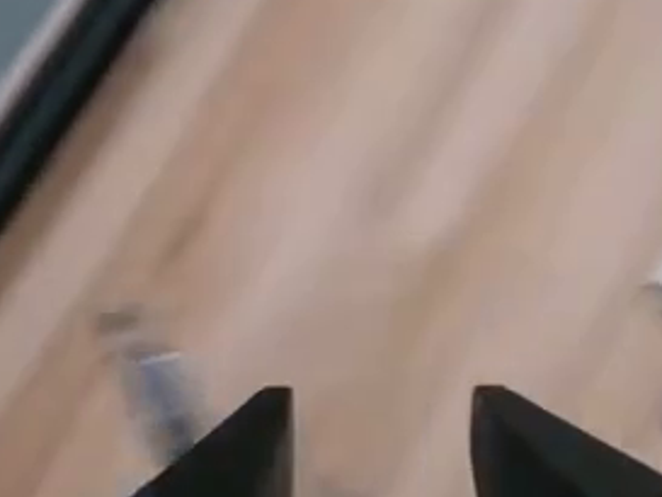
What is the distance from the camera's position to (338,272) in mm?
294

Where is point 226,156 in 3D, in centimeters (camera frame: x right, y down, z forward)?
(-4.1, -3.6, 31.1)

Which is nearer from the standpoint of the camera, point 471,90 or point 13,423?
point 13,423

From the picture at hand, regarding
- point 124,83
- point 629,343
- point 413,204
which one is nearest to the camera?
point 629,343

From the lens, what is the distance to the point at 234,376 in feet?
0.938

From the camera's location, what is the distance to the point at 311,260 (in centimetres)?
29.6

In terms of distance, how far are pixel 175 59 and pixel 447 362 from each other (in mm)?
165

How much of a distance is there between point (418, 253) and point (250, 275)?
0.063m

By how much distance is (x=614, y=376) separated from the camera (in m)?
0.275

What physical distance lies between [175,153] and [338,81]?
0.232ft

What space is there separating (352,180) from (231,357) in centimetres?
8.2

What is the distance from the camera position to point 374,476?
0.272 meters

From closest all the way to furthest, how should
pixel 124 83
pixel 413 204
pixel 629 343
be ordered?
pixel 629 343, pixel 413 204, pixel 124 83

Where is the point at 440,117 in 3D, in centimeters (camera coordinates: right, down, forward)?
(4.2, -5.0, 30.8)

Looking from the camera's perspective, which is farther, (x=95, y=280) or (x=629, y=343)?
(x=95, y=280)

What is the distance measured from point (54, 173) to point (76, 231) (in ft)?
0.089

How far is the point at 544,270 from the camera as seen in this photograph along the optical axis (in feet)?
0.943

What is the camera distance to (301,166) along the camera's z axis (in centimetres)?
30.7

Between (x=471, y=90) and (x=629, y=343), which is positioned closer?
(x=629, y=343)

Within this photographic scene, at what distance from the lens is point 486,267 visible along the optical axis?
290 mm

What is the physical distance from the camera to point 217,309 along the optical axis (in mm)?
294

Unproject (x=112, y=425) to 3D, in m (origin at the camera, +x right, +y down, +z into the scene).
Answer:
(-0.080, 0.065, 0.284)

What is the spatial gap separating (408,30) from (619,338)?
5.69 inches
